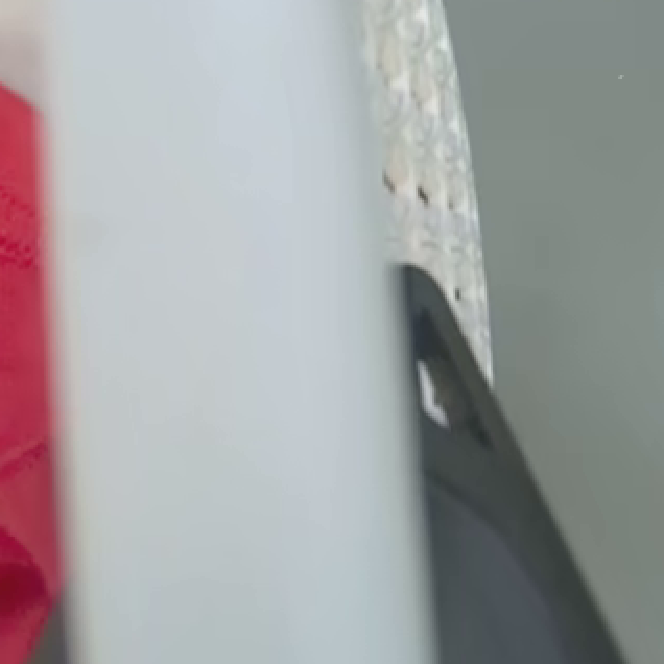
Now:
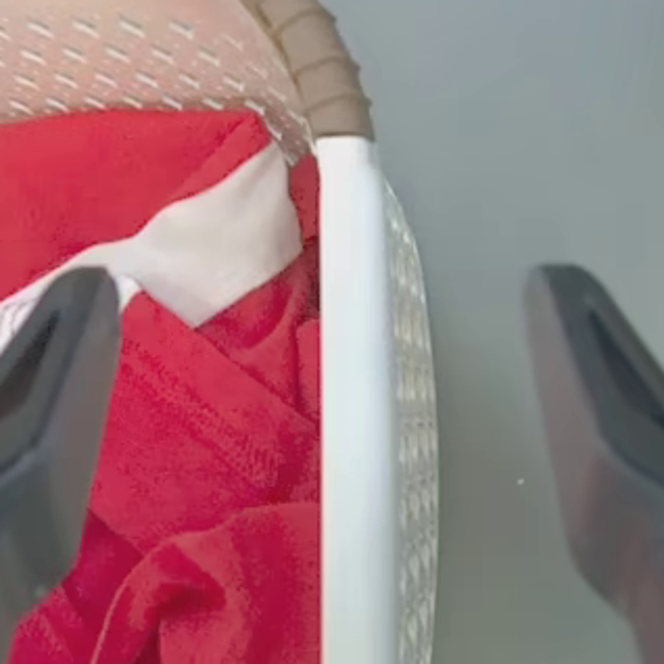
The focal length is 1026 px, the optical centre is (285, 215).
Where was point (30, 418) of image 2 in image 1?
on the gripper
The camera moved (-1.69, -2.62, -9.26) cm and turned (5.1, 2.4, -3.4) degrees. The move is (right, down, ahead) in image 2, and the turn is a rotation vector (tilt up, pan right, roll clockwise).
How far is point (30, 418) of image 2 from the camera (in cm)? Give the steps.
In image 1: it moves with the camera, so can't triangulate
Depth by eye ~ 8.7 cm
